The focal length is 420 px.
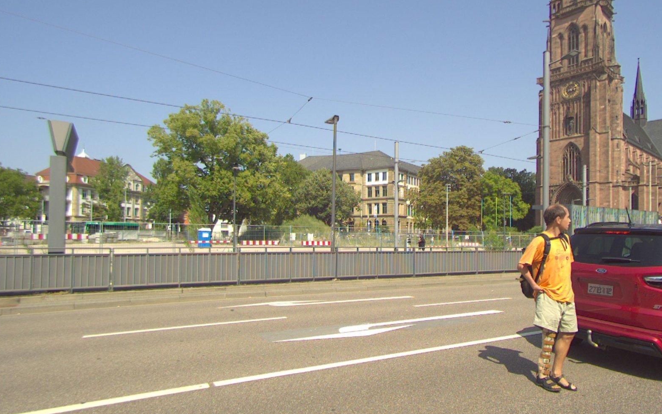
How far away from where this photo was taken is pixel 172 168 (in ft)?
213

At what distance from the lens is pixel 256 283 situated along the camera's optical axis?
35.3 ft

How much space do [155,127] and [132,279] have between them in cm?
5535

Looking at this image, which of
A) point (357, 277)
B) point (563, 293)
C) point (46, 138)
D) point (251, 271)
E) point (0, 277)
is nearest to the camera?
point (563, 293)

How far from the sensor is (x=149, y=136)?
198 feet

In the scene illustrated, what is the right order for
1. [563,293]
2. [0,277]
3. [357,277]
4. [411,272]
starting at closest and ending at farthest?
[563,293]
[0,277]
[357,277]
[411,272]

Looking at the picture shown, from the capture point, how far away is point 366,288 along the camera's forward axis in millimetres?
11214

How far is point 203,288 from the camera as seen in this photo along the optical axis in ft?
33.0

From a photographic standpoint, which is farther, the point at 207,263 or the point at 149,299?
the point at 207,263

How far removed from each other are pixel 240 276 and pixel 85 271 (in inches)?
133

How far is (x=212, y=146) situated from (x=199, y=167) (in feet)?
16.4

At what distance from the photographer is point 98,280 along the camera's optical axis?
9.28 meters

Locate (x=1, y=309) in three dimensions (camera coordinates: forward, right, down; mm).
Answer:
(7994, -6183, 1863)

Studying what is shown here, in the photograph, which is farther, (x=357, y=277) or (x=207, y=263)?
(x=357, y=277)

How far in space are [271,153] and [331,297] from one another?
6327cm

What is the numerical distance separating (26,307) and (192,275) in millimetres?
3219

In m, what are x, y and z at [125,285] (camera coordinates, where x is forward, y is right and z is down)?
(9.75, -4.73, 1.76)

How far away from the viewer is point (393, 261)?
13.0 meters

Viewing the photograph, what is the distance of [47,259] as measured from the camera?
890cm

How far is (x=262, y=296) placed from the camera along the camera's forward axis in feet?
32.0

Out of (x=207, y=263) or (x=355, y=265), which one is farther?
(x=355, y=265)

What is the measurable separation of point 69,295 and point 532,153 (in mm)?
16828

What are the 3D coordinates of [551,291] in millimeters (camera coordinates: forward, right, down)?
(3846, 2108, 776)
